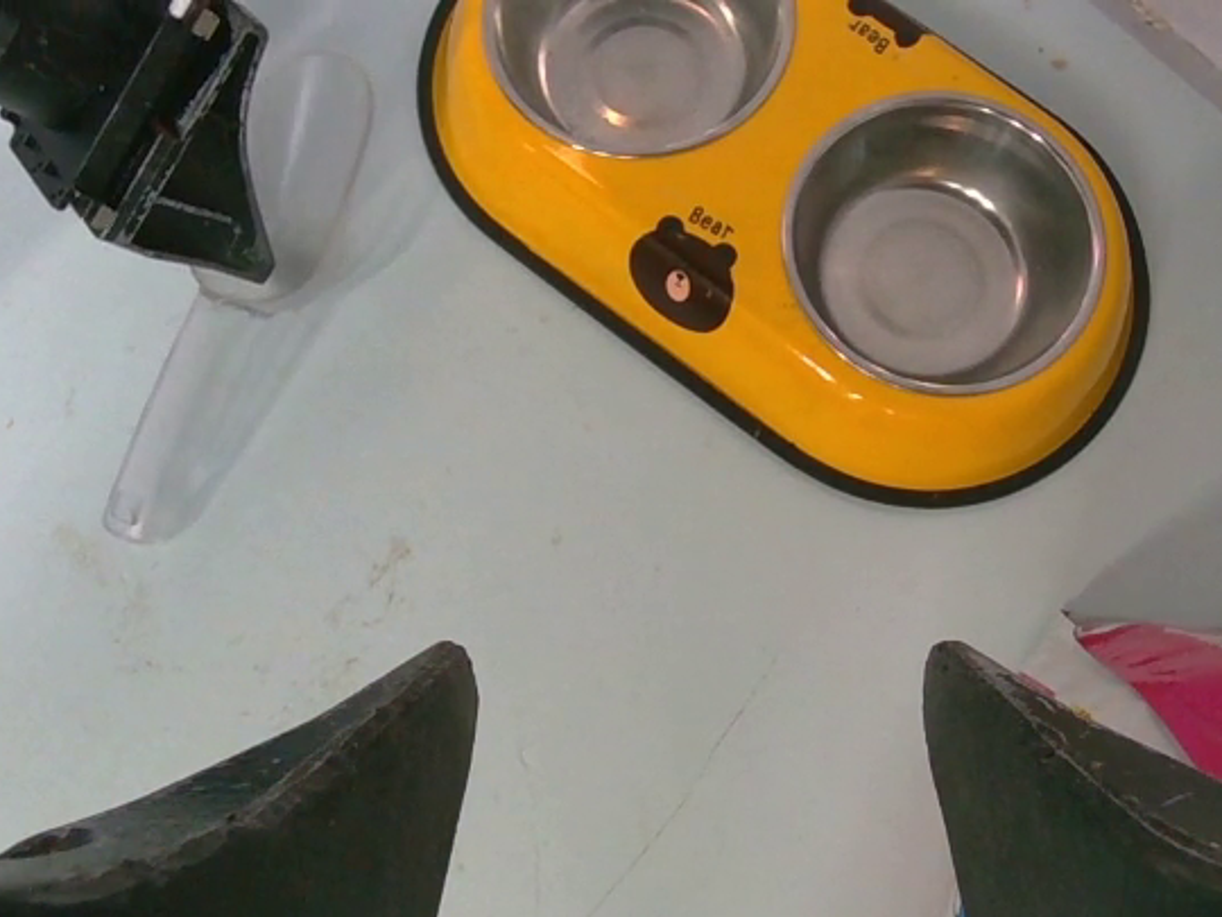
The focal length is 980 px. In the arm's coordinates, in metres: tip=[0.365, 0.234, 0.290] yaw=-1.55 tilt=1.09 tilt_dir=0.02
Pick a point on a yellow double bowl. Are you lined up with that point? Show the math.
Yellow double bowl: pixel (759, 170)
Where the gripper would land if it went straight down: (696, 717)
Offset right in the picture ≈ 0.028 m
Offset up in the picture ≈ 0.232 m
Picture right, in the arm's axes = (cos(yaw), sin(yaw)) = (cos(-1.55), sin(-1.55)) = (0.021, -1.000)
Picture up, in the arm's axes = (-sin(yaw), cos(yaw)) = (1.000, 0.021)
Move = offset right · picture right + offset up · picture up = 0.028 · (0.021, -1.000) + 0.232 · (1.000, 0.021) = (0.233, -0.023) m
New position = tip + move = (0.365, 0.234) + (0.233, -0.023) = (0.598, 0.211) m
Length of the move = √(0.233² + (-0.023)²) = 0.234 m
Lined up (within 0.02 m)? 0.234 ≥ 0.02, so no
